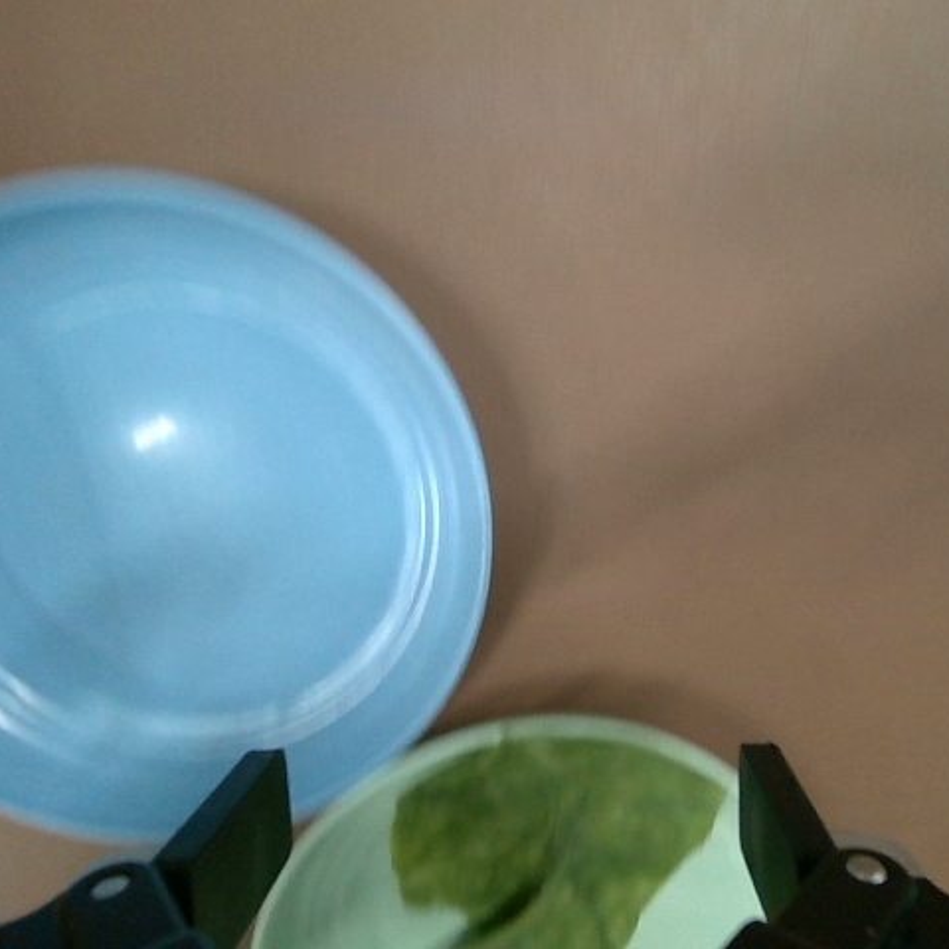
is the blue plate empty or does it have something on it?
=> it's empty
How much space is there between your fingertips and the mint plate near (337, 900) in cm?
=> 15.2
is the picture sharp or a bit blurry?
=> a bit blurry
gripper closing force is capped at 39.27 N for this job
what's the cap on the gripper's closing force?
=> 39.27 N
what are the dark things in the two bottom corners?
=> those look like the gripper's black fingers.
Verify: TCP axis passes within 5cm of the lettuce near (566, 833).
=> No.
